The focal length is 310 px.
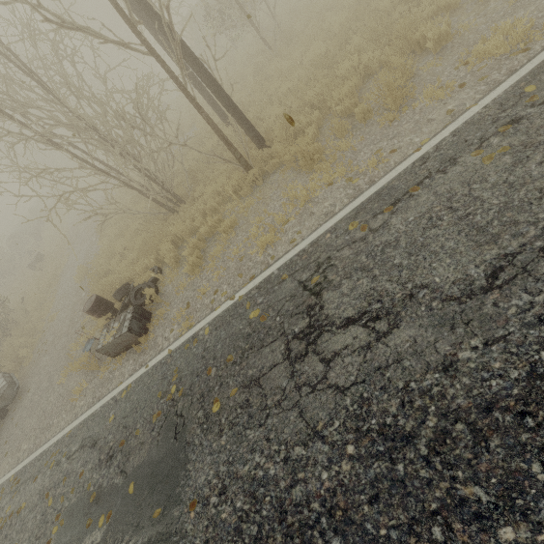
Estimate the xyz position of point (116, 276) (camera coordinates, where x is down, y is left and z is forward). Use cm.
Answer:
(15, 507, 995)

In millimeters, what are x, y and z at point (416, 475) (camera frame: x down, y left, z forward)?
(1761, -1252, 2728)

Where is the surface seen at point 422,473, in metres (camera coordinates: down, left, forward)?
(1.73, -1.29, 2.71)

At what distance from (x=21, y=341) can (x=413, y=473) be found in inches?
645

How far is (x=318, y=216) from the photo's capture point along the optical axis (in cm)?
572

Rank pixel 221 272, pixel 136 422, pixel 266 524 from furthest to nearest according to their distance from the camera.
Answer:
1. pixel 221 272
2. pixel 136 422
3. pixel 266 524

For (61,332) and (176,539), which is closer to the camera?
(176,539)

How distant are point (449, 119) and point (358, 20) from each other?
240 inches

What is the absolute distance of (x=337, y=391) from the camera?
11.6 feet

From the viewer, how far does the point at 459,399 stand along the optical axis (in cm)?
283

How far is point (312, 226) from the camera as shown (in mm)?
5662

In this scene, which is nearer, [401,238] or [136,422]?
[401,238]

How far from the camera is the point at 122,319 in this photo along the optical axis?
292 inches

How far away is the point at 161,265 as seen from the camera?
905 centimetres

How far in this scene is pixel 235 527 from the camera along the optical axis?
136 inches

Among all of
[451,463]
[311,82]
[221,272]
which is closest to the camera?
[451,463]

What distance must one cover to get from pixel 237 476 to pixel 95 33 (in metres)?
7.84

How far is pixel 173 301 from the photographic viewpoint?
292 inches

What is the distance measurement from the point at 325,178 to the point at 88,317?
31.4 feet

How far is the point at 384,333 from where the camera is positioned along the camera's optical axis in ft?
11.7

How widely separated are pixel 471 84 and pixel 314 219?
3.33m

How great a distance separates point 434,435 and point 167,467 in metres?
3.68

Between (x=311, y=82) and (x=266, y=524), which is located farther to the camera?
(x=311, y=82)
